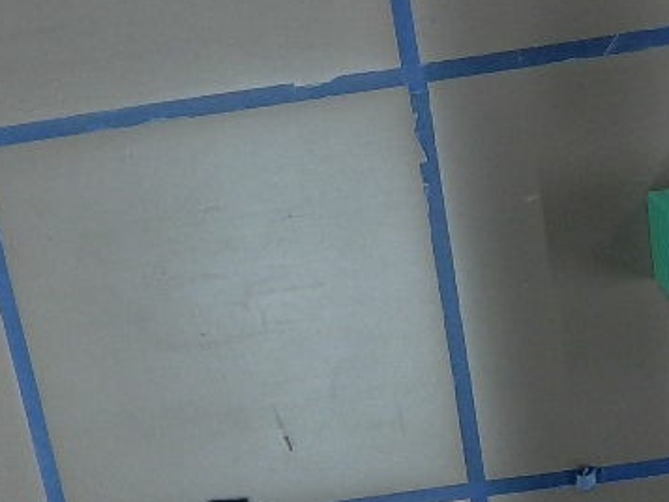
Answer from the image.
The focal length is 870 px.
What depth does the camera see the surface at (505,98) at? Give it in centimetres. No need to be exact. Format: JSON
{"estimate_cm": 44}

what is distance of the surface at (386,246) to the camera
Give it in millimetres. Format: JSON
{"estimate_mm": 473}

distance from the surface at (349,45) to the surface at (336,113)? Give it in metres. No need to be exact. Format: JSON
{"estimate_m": 0.04}

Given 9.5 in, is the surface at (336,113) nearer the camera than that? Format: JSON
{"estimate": false}

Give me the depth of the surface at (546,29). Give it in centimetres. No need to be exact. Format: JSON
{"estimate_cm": 43}

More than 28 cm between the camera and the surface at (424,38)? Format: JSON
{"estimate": true}

